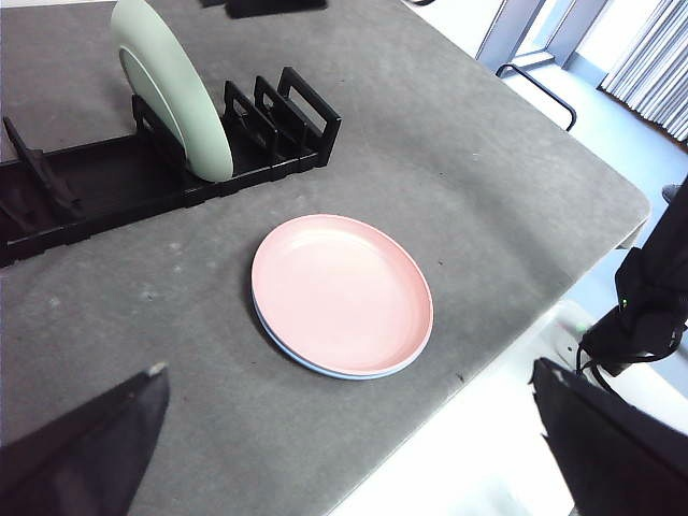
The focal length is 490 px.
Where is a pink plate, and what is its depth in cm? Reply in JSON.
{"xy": [339, 291], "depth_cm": 54.4}
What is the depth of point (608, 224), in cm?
81.7
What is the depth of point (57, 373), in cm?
40.8
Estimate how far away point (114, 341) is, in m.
0.439
